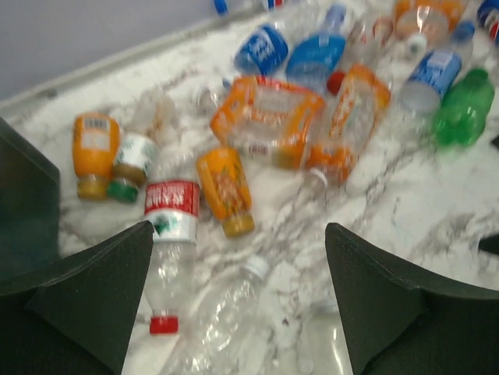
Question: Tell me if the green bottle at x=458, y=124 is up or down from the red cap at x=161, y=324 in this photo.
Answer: up

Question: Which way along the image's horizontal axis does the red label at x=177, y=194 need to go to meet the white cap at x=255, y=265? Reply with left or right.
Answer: right

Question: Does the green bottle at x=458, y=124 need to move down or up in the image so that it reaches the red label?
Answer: down

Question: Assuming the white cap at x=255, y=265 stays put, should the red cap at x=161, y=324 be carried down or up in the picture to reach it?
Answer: up

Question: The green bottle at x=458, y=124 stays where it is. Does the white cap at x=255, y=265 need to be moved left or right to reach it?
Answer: right

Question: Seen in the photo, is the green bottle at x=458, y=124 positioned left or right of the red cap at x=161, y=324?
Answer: right

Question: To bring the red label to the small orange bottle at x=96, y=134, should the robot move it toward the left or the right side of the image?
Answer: left

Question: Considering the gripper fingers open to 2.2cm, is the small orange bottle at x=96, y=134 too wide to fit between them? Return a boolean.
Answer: True

